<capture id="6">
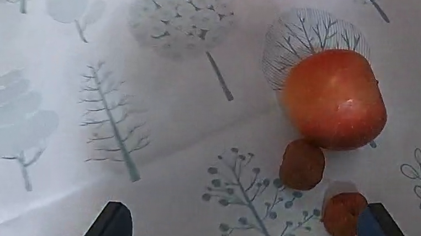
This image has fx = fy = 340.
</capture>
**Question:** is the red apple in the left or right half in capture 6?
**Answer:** Right.

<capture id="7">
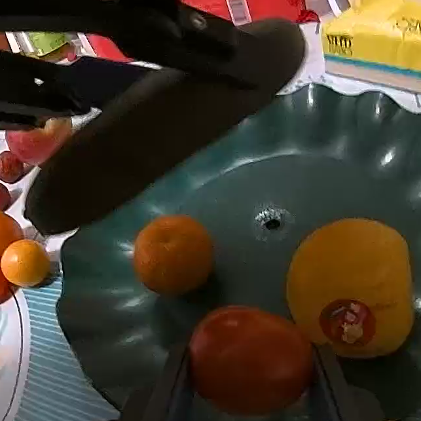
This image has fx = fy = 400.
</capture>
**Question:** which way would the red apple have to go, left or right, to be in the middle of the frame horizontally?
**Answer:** Right.

